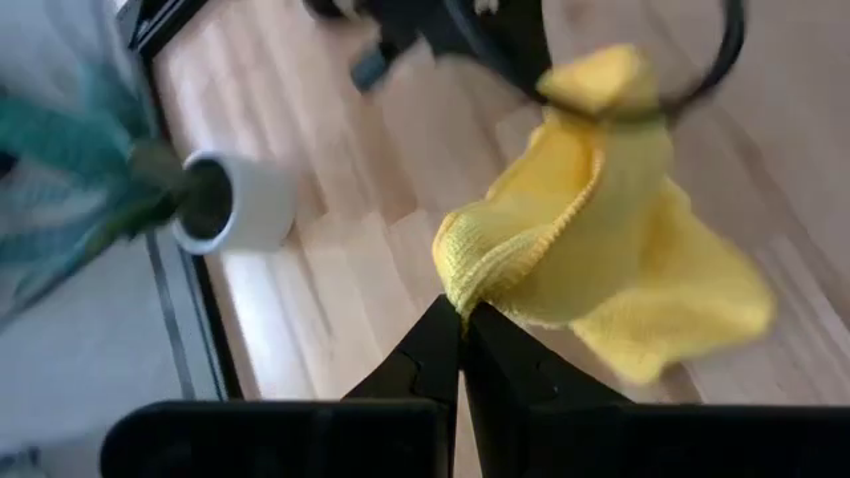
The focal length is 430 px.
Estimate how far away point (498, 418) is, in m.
0.071
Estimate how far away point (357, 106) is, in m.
0.422
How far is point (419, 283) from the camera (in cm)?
38.2
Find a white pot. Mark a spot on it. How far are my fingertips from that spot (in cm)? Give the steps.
Where the fingertips would meet: at (468, 318), depth ≈ 11.0 cm
White pot: at (255, 230), depth ≈ 41.1 cm
Forward = object depth − fingertip depth = 41.1 − 11.0 = 30.1 cm
Right of the fingertips ≈ -17.5 cm
Down from the fingertips ≈ -3.1 cm
Distance = √(forward² + right² + down²) = √(30.1² + (-17.5)² + (-3.1)²) = 35.0 cm
